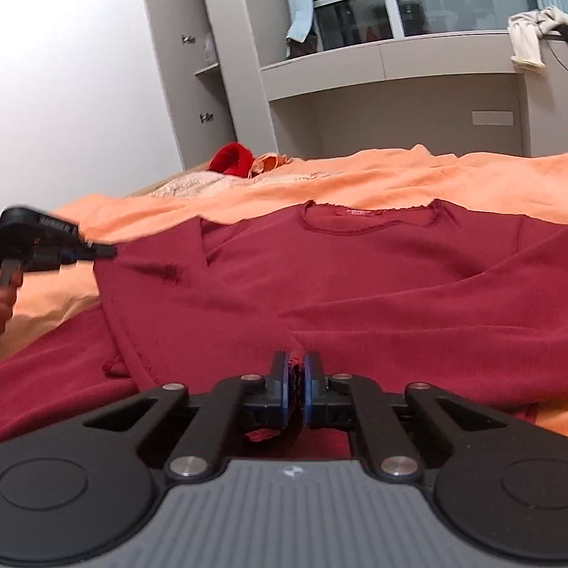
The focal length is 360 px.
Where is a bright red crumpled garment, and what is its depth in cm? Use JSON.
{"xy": [234, 159], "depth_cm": 140.1}
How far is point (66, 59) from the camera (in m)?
1.331
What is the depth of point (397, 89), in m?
1.970
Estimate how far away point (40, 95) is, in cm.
127.5
